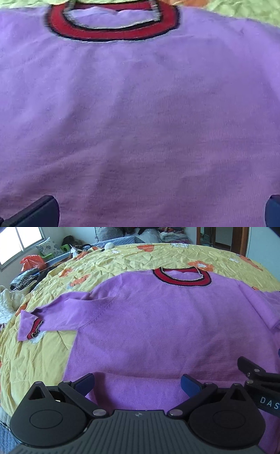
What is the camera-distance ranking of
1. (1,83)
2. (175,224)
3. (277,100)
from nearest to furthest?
(175,224) → (277,100) → (1,83)

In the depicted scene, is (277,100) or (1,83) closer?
(277,100)

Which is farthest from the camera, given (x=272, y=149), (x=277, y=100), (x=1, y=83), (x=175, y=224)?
(x=1, y=83)

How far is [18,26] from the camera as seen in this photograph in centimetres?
36.6

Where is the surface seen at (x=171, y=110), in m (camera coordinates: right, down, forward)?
(0.024, -0.003, 0.251)

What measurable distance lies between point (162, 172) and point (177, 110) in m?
0.06

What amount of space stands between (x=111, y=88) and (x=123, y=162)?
8.4 cm

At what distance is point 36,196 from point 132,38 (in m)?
0.20

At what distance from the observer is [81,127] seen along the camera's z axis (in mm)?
241

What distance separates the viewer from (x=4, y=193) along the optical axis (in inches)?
7.74

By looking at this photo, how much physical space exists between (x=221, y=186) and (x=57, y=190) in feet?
0.34

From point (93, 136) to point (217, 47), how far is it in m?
0.17

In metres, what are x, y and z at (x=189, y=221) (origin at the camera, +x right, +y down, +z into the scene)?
(0.028, 0.063, 0.176)

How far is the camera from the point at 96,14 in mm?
371

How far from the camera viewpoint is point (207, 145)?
0.725 feet

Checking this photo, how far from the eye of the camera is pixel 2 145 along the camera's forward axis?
230 millimetres

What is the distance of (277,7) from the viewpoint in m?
0.41

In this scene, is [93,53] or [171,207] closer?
[171,207]

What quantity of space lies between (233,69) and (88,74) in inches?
5.26

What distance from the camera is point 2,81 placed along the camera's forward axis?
0.29 meters

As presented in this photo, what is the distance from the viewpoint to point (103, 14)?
373 millimetres

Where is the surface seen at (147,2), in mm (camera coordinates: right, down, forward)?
(9, -148, 407)
